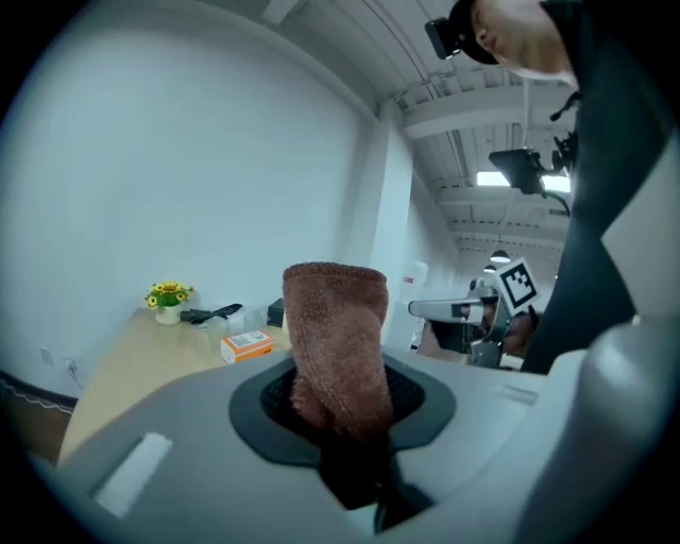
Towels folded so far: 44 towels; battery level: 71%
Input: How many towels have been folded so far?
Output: 44 towels have been folded so far.
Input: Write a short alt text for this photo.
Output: Fisheye view from a gripper holding a brown fuzzy cloth, with a table and a person in the background.
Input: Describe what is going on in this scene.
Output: A wide-angle wrist or gripper camera looks out over a fuzzy folded item held upright at the gripper. Behind it are a table against a pale wall with a few items on it, and a person in dark clothing leaning in on the right. The room has a high white ceiling with exposed beams and hanging lamps.
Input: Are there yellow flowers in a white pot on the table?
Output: Yes, a white pot of yellow flowers sits on the table.
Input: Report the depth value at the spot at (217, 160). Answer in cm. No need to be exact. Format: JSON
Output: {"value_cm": 59}
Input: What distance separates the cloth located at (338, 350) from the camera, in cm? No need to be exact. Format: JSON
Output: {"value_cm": 8}
